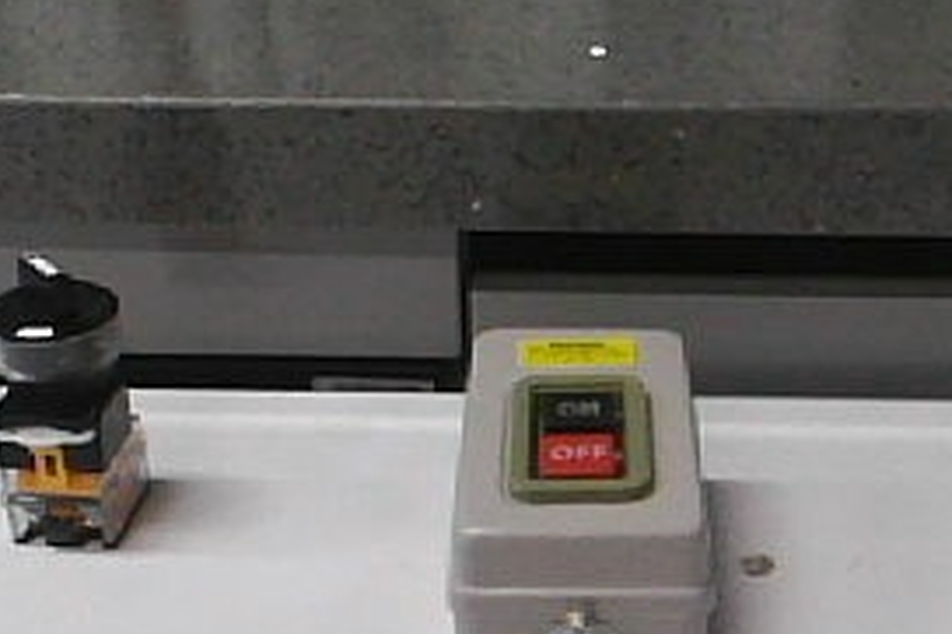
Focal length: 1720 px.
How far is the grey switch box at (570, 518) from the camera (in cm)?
37.3
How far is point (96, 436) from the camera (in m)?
0.440
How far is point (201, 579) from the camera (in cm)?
44.3
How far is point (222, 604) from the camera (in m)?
0.433
